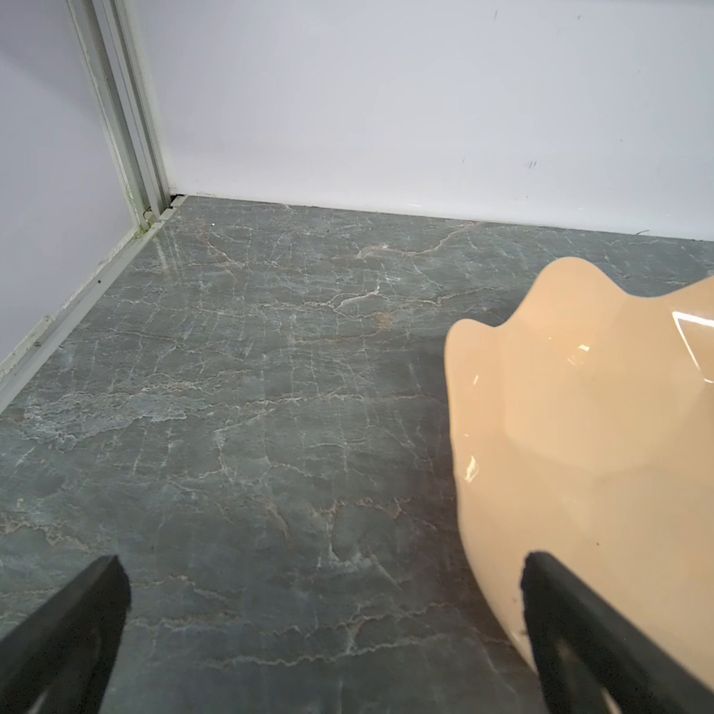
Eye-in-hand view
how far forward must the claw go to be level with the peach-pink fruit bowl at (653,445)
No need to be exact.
Close to 104 mm.
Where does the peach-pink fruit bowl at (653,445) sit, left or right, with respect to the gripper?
Should be right.
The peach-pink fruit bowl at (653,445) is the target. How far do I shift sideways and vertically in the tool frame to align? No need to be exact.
Go 182 mm to the right and 48 mm down.
